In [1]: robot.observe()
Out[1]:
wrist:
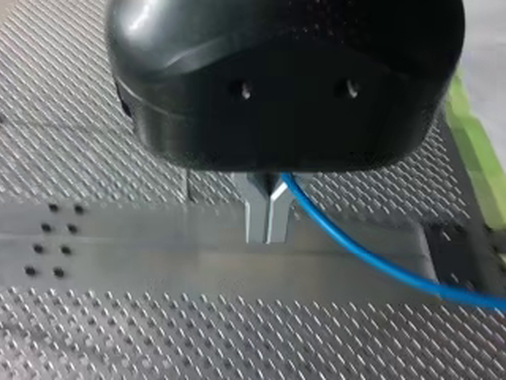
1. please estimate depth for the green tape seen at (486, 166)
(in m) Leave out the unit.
0.683
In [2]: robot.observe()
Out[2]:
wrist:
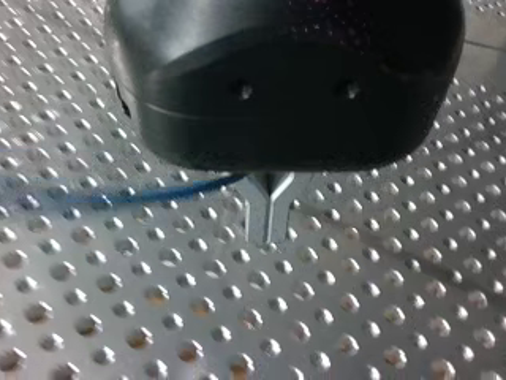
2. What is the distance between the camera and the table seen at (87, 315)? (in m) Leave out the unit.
0.179
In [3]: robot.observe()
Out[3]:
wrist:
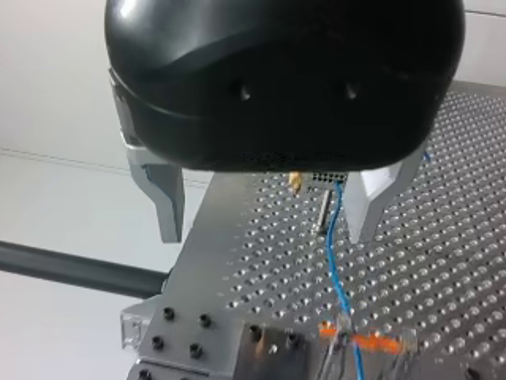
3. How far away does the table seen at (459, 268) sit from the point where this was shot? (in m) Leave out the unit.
0.482
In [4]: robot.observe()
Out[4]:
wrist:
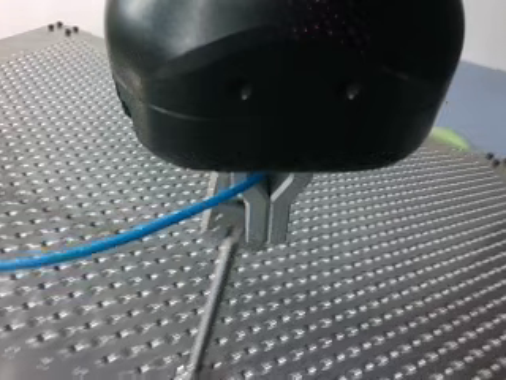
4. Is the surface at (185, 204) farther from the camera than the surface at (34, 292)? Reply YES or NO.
YES
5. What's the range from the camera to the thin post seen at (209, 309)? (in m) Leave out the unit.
0.254
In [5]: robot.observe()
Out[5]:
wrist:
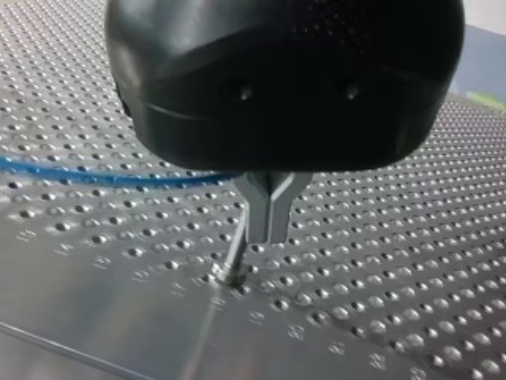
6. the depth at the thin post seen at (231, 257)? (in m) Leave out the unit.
0.242
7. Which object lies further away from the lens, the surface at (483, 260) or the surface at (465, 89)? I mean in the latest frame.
surface at (465, 89)
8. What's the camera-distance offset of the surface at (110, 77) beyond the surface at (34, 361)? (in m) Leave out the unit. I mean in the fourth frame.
0.422
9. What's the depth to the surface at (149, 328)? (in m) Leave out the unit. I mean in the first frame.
0.481
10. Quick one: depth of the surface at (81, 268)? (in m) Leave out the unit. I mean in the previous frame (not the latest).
0.335
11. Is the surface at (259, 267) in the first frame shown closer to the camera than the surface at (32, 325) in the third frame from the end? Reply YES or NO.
YES
